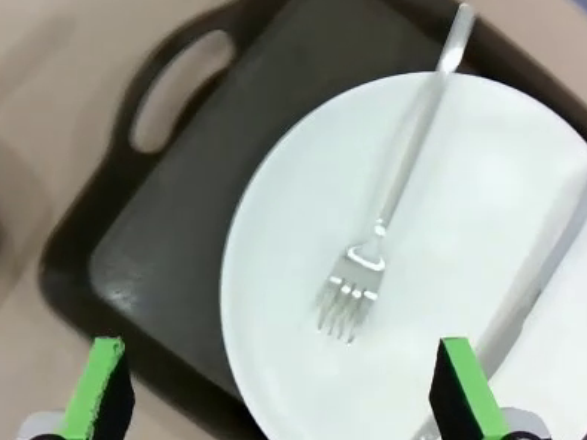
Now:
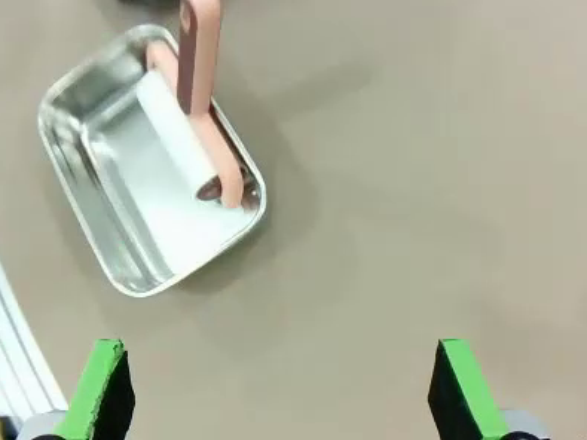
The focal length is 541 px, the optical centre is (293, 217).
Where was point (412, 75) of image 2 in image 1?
[115, 9]
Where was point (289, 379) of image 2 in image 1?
hidden
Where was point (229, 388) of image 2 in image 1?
out of view
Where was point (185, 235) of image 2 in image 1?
out of view
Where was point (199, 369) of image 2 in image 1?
out of view
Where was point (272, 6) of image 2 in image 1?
out of view
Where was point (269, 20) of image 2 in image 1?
out of view
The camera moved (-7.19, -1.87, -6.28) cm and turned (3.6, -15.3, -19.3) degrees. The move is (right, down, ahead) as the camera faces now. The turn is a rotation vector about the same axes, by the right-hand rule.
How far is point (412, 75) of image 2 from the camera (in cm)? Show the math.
Same point in image 1: (115, 9)
Lens distortion: too large to triangulate
Depth: about 40.1 cm
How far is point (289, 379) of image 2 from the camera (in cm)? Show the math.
Same point in image 1: hidden, so can't triangulate
Depth: about 38.0 cm
